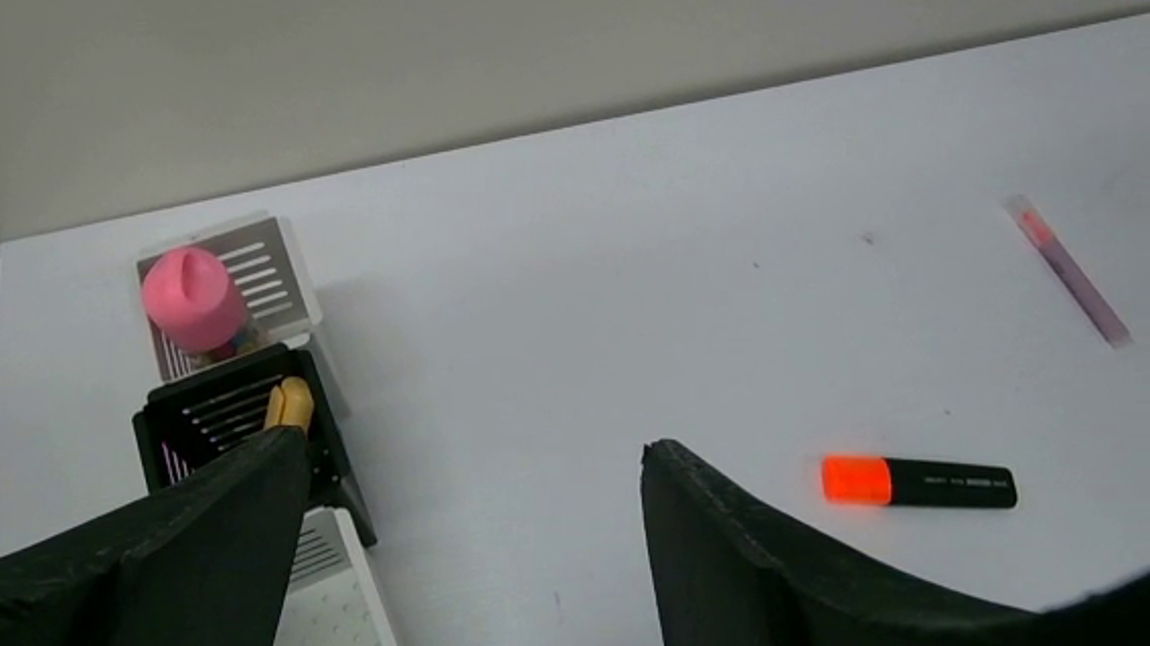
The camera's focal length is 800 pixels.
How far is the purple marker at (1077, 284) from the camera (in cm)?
51.9
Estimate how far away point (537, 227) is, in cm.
53.8
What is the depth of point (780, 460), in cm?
46.3
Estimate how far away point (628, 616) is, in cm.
42.4
